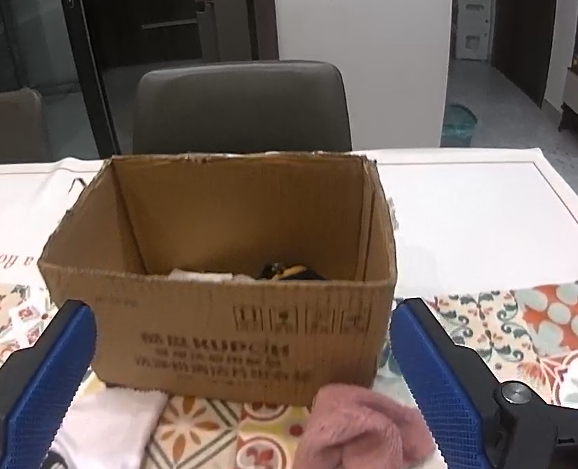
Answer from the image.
How much distance separates the camera from pixel x=544, y=1? Tell me briefly.
Answer: About 2174 mm.
what is distance of pixel x=252, y=131 to the camera
Tell me briefly.
Answer: Pixel x=252, y=131 sits about 707 mm away.
Which of pixel x=529, y=113 or pixel x=252, y=147 is the shorter distance from the camera? Tell me briefly.
Answer: Pixel x=252, y=147, it seems.
Is pixel x=310, y=282 nearer to the camera than pixel x=102, y=249, or the other way round? Tell me briefly.
Answer: Going with pixel x=310, y=282.
